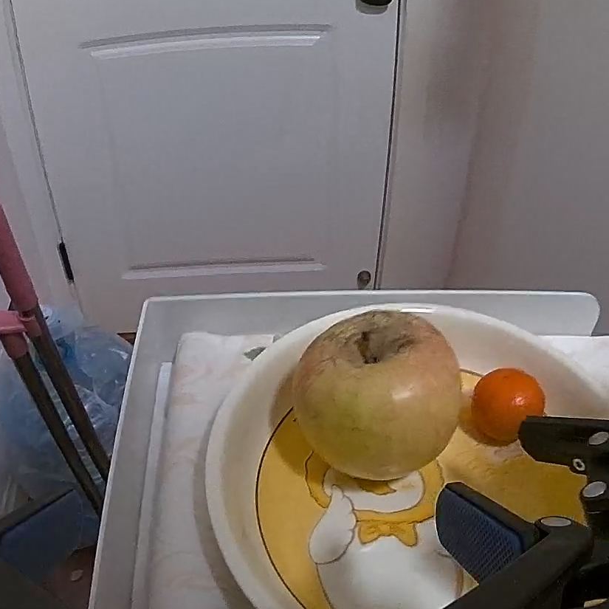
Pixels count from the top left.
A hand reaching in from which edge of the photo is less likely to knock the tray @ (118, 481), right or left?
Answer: right
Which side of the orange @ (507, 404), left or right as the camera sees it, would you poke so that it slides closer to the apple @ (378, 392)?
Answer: right
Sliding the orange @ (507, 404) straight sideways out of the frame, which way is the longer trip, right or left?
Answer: left
